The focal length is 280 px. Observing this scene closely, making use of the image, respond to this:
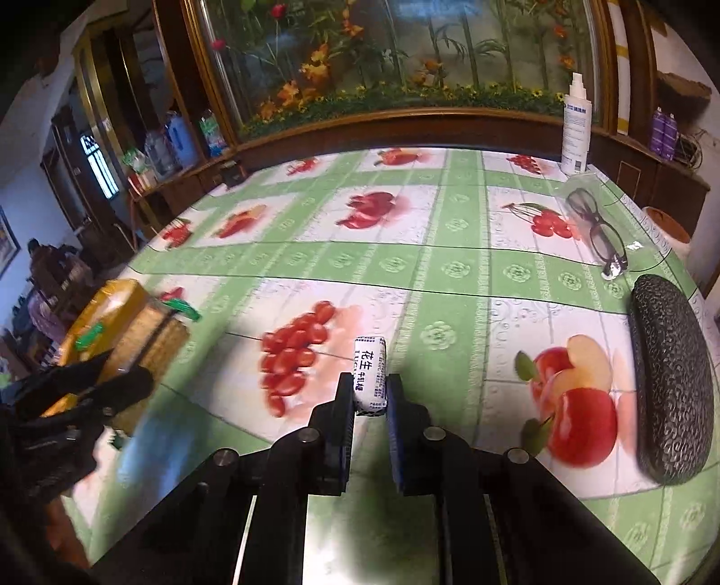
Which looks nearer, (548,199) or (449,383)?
(449,383)

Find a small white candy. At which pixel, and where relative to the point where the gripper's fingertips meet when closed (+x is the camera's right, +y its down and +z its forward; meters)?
(371, 374), offset (0.001, -0.011, -0.021)

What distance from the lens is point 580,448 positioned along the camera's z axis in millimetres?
104

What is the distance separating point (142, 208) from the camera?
1508mm

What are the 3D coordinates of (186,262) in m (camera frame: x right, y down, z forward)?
(-0.256, -0.068, 0.329)

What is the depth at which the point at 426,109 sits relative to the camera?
2.839 feet

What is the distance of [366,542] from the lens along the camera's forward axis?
101 millimetres

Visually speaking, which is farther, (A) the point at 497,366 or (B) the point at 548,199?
(B) the point at 548,199

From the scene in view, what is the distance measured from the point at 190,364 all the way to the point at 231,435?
0.087m

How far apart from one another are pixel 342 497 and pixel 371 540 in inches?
1.12

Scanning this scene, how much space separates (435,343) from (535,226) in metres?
0.177

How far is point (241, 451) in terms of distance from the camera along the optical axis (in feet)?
0.471

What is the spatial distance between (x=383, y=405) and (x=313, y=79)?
130.0 centimetres

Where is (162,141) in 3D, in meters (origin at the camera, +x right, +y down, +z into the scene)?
(-1.236, -1.019, 1.091)

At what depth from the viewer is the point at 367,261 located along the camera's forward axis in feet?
0.792

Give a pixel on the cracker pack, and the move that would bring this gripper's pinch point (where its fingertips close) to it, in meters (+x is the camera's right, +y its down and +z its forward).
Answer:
[153,333], offset (-0.135, -0.022, 0.006)

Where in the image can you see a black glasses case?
[671,378]

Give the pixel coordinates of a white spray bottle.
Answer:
(576, 126)

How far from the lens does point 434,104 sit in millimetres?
862

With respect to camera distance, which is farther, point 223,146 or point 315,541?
point 223,146

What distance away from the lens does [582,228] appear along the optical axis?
0.718 feet

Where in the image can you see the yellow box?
(117, 302)
